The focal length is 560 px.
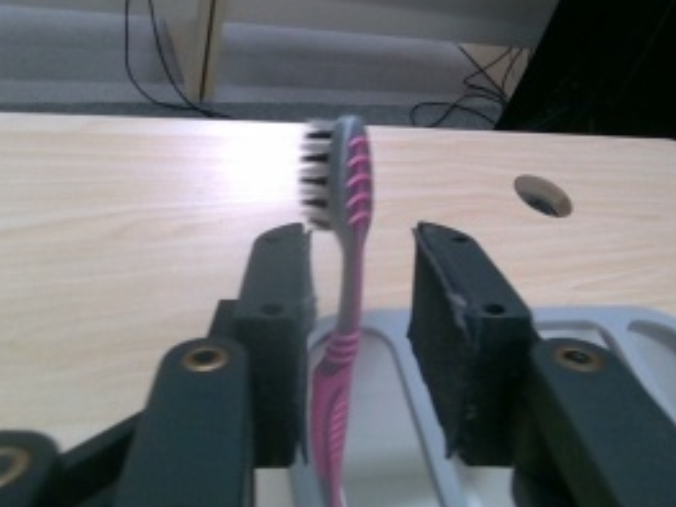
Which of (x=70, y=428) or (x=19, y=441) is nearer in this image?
(x=19, y=441)

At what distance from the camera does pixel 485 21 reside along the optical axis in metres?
1.69

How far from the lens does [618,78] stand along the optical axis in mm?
1349

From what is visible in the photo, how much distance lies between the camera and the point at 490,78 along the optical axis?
2.15 metres

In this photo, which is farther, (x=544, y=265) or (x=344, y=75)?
(x=344, y=75)

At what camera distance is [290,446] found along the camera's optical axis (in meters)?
0.08

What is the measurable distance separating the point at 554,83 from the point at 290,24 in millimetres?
714

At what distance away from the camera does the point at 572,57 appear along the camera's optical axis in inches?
55.98

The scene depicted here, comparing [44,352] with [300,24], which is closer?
[44,352]

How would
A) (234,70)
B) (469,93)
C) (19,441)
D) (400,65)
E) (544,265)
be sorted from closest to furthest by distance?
(19,441) < (544,265) < (234,70) < (400,65) < (469,93)

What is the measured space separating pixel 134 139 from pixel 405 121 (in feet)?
5.04

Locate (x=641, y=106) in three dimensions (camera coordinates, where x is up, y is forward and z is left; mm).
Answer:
(348, 1334, -714)

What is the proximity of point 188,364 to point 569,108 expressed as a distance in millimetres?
1579

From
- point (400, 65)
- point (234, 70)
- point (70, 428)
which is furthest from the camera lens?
point (400, 65)

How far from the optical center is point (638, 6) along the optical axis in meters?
1.26

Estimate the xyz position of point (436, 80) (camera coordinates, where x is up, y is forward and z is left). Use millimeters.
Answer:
(635, 2042, -359)

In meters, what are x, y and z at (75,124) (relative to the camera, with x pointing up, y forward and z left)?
(0.085, 0.354, 0.173)

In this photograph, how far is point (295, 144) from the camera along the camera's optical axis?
15.94 inches

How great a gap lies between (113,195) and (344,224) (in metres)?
0.23

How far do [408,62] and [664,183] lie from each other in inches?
59.84

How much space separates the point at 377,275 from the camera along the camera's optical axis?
33.8cm

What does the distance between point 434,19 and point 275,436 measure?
5.609 feet

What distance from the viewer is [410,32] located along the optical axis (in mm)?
1613
